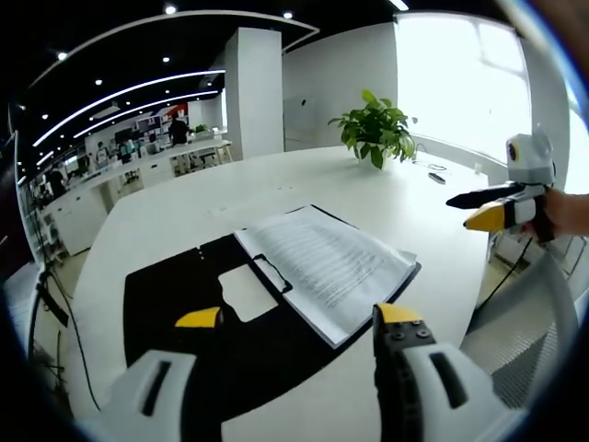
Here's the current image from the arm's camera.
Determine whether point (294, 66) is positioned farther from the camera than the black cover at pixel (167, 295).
Yep.
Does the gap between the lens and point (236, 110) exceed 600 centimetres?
Nope.
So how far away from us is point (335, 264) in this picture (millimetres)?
The depth is 306 millimetres.
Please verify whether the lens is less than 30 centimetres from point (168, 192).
Nope.
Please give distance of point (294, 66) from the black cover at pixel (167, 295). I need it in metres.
It comes to 4.104 metres.
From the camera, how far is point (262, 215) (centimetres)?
Its depth is about 48.0 centimetres.
